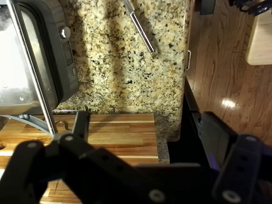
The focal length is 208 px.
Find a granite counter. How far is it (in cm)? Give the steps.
Position in the image: (122, 62)
Opposite edges: (78, 77), (183, 79)
Size in pixels = sqrt((183 - 78)^2 + (79 - 77)^2) = 105 px
Actual size ≈ 32.7 cm
Distance = focal length * actual size / size in pixels = 208 * 32.7 / 105 = 64.8 cm
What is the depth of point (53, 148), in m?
0.114
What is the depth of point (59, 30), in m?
0.533
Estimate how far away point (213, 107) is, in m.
1.831
